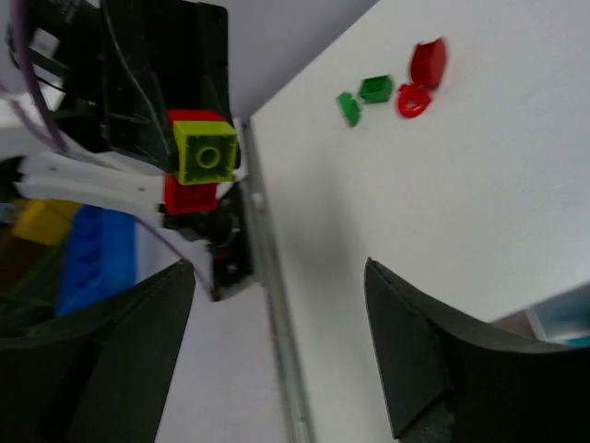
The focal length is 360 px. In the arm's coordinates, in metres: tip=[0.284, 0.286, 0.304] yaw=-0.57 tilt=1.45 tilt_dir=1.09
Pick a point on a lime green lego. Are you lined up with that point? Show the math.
Lime green lego: at (207, 143)
Spot straight below the gripper: (469, 365)
Error right in the picture ≈ -0.044 m
Error up in the picture ≈ 0.082 m
Picture right, in the arm's axes = (cos(yaw), sin(yaw)) = (cos(-0.57), sin(-0.57)) = (0.842, -0.540)
Picture up, in the arm's axes = (-sin(yaw), cos(yaw)) = (0.540, 0.842)
Move = error right × picture right + error up × picture up = -0.044 × (0.842, -0.540) + 0.082 × (0.540, 0.842) = (0.007, 0.093) m
Goal = tip + move = (0.284, 0.286) + (0.007, 0.093) = (0.291, 0.379) m
Distance to move = √(0.007² + 0.093²) = 0.093 m
Lined up (within 0.02 m)? 0.093 ≥ 0.02, so no
